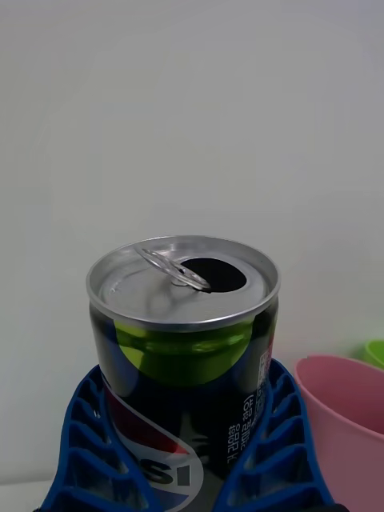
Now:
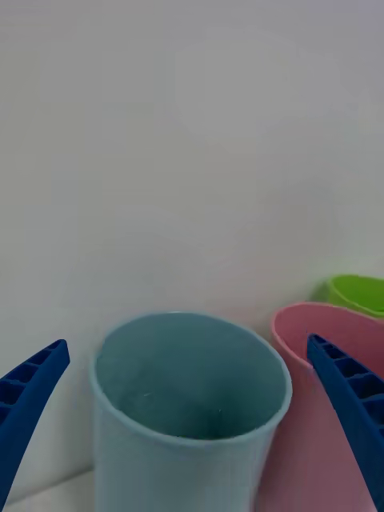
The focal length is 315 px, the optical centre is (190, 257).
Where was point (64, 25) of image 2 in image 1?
[157, 140]
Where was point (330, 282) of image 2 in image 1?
[366, 345]
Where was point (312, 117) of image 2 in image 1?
[346, 196]
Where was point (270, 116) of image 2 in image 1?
[306, 195]
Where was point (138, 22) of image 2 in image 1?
[205, 135]
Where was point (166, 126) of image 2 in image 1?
[219, 201]
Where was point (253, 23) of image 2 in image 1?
[292, 131]
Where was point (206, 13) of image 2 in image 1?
[254, 127]
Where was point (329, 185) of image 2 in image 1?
[366, 253]
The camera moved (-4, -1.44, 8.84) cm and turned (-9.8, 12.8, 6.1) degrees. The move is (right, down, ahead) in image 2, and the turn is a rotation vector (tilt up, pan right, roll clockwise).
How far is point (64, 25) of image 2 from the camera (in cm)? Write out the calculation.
Match in image 1: (157, 140)
Lens distortion: small
Without the rotation = (157, 140) rotated by (9.8, -12.8, -6.1) degrees = (59, 74)
Shift in y = 74 - 25 = 49 px
Pixels from centre = 74 - 257 = -183 px
Depth = (focal length * move down - pixels from centre * move ahead) / shift = (315 * (-1.44) - (-183) * 8.84) / 49 = (-453.6 - (-1617.72)) / 49 = 1164.12 / 49 = 23.8 cm
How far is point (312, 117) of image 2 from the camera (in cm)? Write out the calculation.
Match in image 1: (346, 196)
Lens distortion: small
Without the rotation = (346, 196) rotated by (9.8, -12.8, -6.1) degrees = (262, 132)
Shift in x = 262 - 312 = -50 px
Pixels from centre = 262 - 190 = 72 px
Depth = (focal length * move right - pixels from centre * move ahead) / shift = (315 * (-4) - 72 * 8.84) / (-50) = (-1260 - 636.48) / (-50) = -1896.48 / (-50) = 37.9 cm
